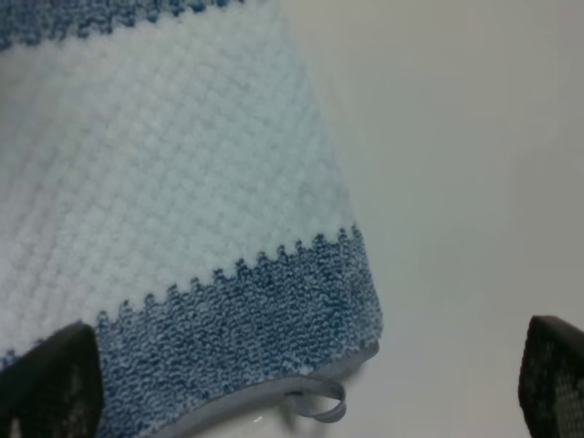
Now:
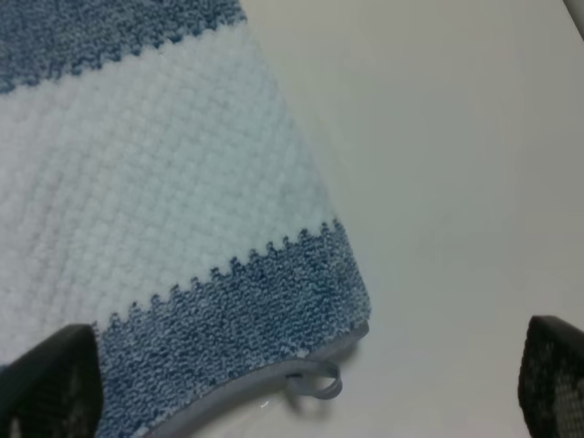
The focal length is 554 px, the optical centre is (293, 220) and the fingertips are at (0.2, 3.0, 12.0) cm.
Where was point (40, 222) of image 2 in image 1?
[28, 202]
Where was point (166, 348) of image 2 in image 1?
[157, 354]
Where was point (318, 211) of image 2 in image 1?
[337, 215]
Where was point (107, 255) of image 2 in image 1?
[100, 245]
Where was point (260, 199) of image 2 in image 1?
[275, 196]
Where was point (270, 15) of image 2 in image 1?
out of view
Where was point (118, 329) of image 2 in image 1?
[105, 330]
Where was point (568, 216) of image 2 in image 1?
out of view
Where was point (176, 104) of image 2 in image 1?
[192, 82]
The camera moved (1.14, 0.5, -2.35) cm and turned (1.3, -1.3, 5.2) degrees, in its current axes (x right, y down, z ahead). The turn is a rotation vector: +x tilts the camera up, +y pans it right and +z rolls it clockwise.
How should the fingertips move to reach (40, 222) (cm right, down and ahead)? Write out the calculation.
Match in image 1: (28, 202)
Lens distortion: small
With the camera's turn undone = (28, 202) rotated by (-1.3, 1.3, -5.2) degrees = (43, 238)
Parallax in y = 238 - 222 = 16 px
Pixels from centre = 238 - 220 = 18 px
Depth = (focal length * move down - pixels from centre * move ahead) / parallax = (554 * 0.5 - 18 * (-2.35)) / 16 = (277 - (-42.3)) / 16 = 319.3 / 16 = 20.0 cm
Right of the camera = (x - centre x) * depth / focal length = (40 - 293) * 20.0 / 554 = -9.1 cm
Down from the camera = (y - centre y) * depth / focal length = (222 - 220) * 20.0 / 554 = 0.1 cm
From the fingertips = (right, down, depth) - fingertips = (-9.1, 0.1, 20.0) - (0.2, 3.0, 12.0) = (-9.3, -2.9, 8.0) cm
Between the fingers? no
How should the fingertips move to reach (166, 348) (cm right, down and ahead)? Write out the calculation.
Match in image 1: (157, 354)
Lens distortion: small
With the camera's turn undone = (157, 354) rotated by (-1.3, 1.3, -5.2) degrees = (183, 378)
Parallax in y = 378 - 348 = 30 px
Pixels from centre = 378 - 220 = 158 px
Depth = (focal length * move down - pixels from centre * move ahead) / parallax = (554 * 0.5 - 158 * (-2.35)) / 30 = (277 - (-371.3)) / 30 = 648.3 / 30 = 21.6 cm
Right of the camera = (x - centre x) * depth / focal length = (166 - 293) * 21.6 / 554 = -5.0 cm
Down from the camera = (y - centre y) * depth / focal length = (348 - 220) * 21.6 / 554 = 5.0 cm
From the fingertips = (right, down, depth) - fingertips = (-5.0, 5.0, 21.6) - (0.2, 3.0, 12.0) = (-5.2, 2.0, 9.6) cm
Between the fingers? no
